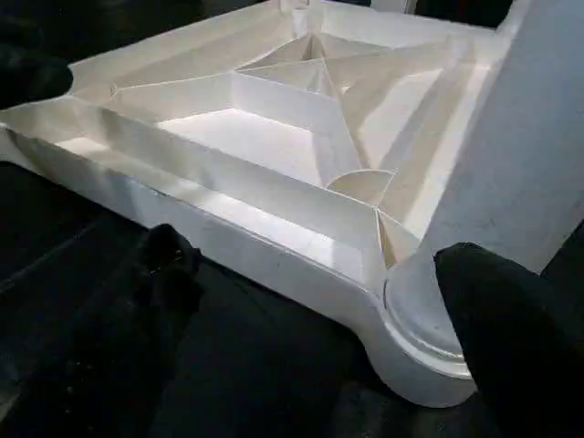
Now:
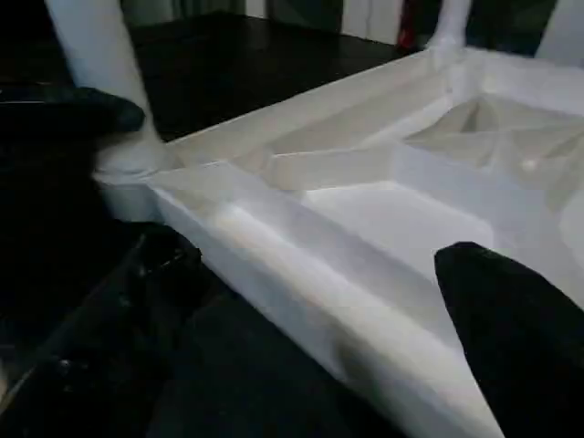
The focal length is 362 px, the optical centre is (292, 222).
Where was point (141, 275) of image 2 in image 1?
on the gripper
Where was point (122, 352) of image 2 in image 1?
on the gripper
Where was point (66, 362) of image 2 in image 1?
on the gripper
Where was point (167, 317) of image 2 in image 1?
on the gripper
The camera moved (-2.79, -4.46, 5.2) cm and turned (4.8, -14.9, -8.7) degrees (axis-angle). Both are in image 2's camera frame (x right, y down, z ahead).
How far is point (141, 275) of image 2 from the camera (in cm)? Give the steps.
In image 1: it moves with the camera, so can't triangulate
Estimated depth ≈ 7.7 cm
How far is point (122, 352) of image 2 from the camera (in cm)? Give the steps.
In image 1: it moves with the camera, so can't triangulate
Estimated depth ≈ 6.7 cm
